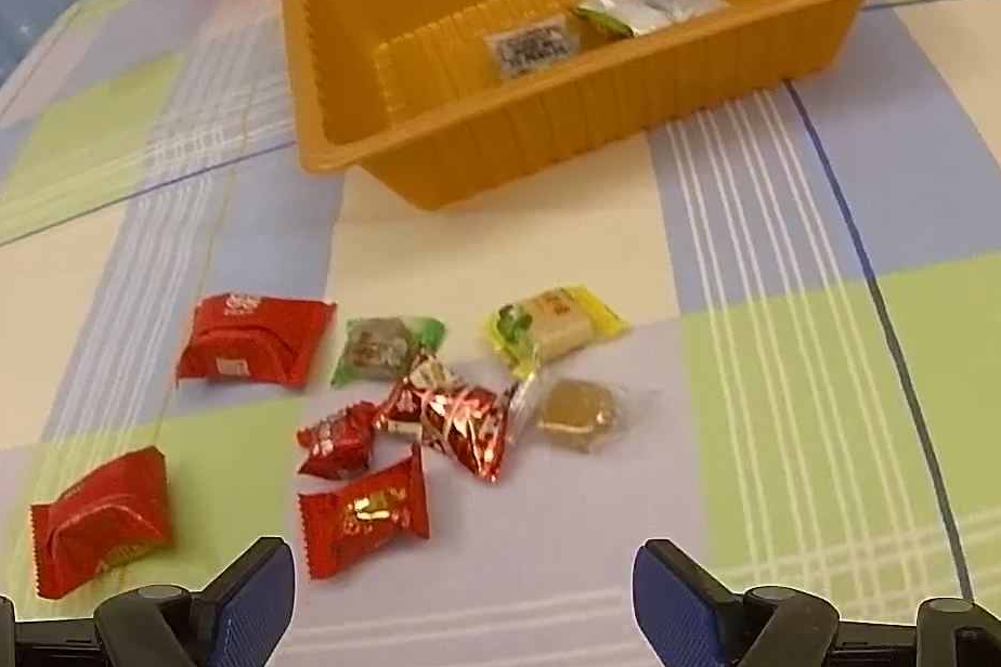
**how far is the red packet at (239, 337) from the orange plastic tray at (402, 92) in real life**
7.1 inches

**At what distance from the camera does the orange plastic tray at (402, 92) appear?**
16.7 inches

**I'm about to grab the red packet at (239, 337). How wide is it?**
1.4 inches

